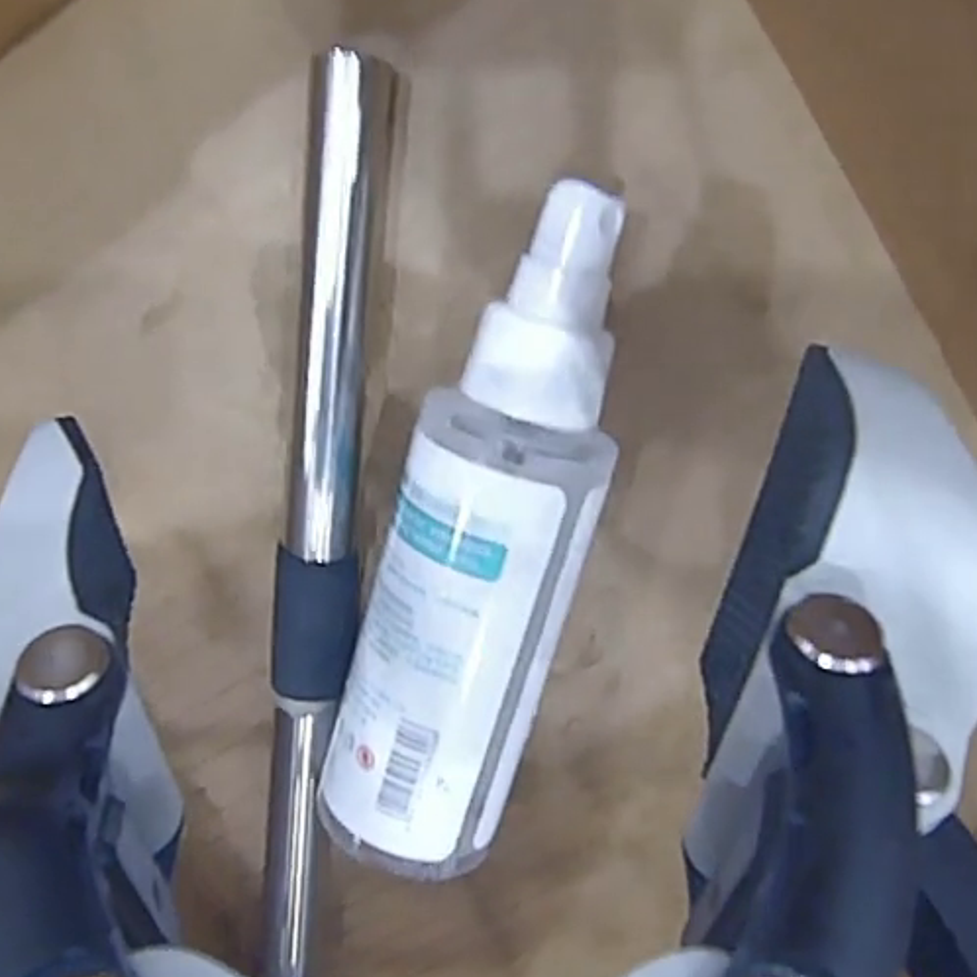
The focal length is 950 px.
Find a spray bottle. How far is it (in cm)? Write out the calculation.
Location: (507, 460)
Endpoints: (388, 870), (593, 186)
Size in the image = √((593 − 388)² + (870 − 186)²) = 714 px
True size ≈ 13.7 cm
Distance from the camera = focal length × true size / size in the image = 950 × 13.7 / 714 = 18.2 cm
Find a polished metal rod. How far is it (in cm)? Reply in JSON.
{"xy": [350, 85], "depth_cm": 17.9}
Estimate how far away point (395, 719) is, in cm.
18.1
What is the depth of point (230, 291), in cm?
20.8
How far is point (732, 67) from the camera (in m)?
0.189
